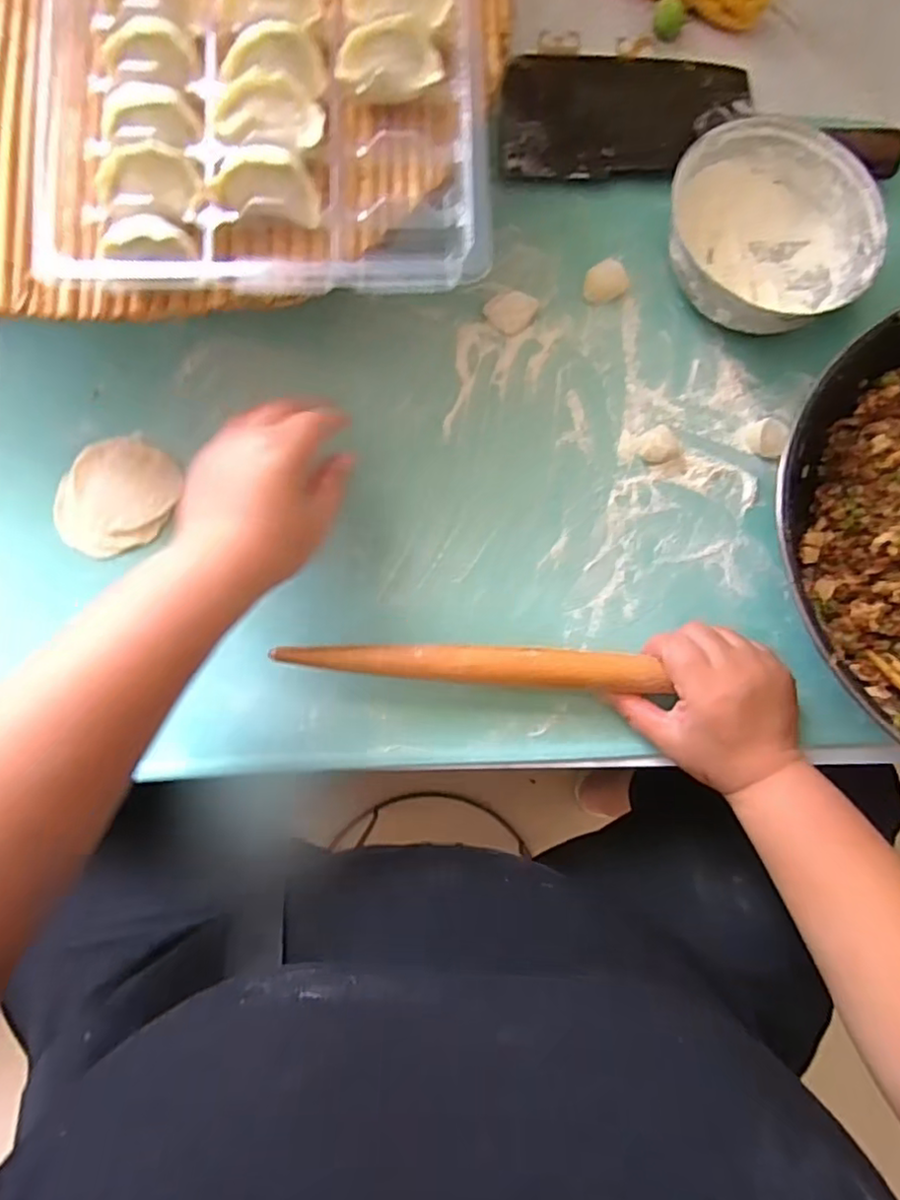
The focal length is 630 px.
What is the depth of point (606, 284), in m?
0.446
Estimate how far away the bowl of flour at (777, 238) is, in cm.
44.7
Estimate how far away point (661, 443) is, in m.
0.433
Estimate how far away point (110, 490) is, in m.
0.406
